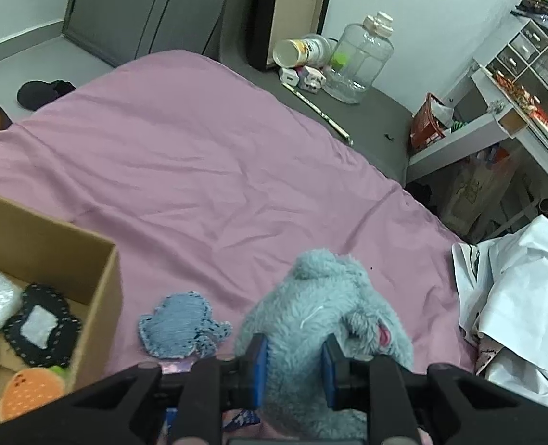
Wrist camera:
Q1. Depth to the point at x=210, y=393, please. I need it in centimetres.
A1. 7.7 cm

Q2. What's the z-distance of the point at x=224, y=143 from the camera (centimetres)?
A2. 42.6 cm

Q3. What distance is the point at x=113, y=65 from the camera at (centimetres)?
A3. 119.9 cm

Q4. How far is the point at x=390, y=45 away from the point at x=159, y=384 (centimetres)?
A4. 80.2 cm

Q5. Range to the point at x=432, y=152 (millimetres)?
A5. 663 mm

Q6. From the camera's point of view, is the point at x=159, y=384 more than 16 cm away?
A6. nope

